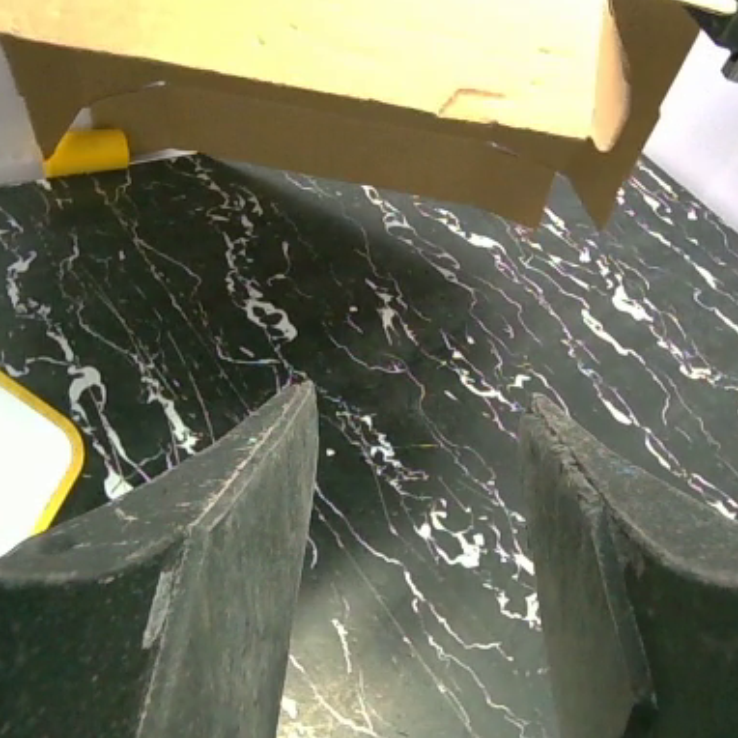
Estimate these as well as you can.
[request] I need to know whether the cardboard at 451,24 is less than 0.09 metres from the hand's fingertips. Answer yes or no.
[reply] No
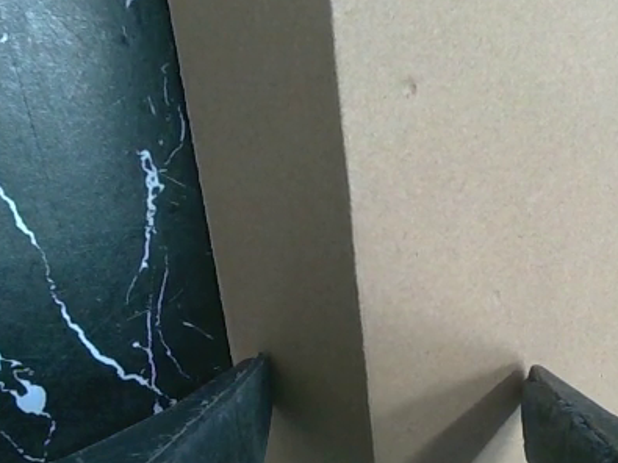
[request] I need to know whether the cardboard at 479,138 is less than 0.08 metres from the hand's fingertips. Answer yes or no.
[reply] Yes
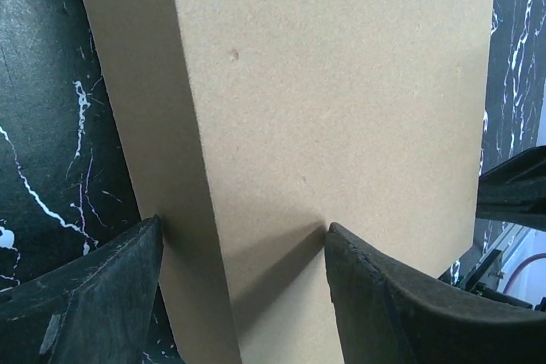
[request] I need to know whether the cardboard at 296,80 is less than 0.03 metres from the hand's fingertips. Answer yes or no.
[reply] No
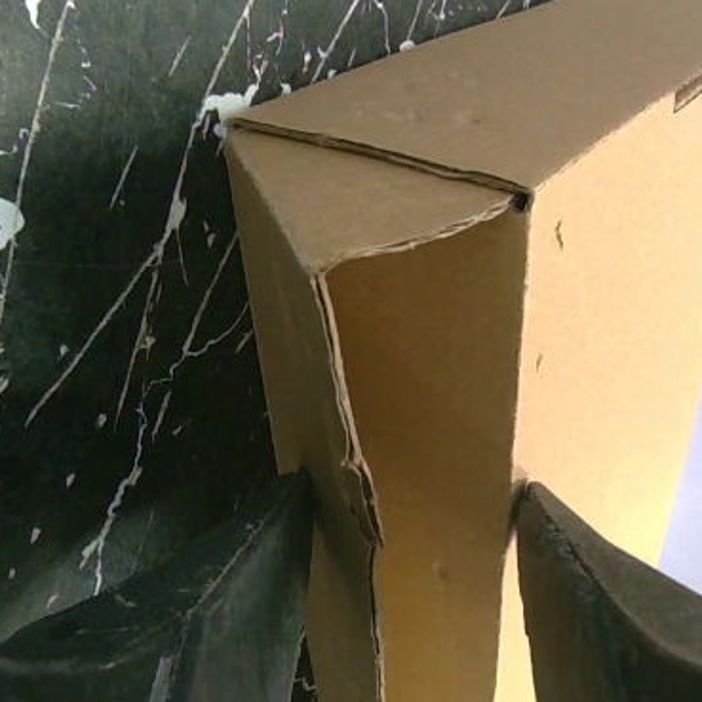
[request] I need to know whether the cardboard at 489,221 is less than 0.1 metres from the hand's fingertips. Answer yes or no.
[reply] Yes
